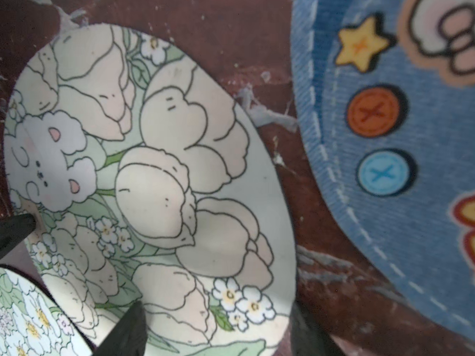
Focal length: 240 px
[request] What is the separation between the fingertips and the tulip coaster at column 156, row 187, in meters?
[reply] about 0.055 meters
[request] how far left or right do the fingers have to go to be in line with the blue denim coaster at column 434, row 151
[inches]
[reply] right by 2.4 inches
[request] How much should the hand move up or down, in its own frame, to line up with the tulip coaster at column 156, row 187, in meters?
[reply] up by 0.035 meters
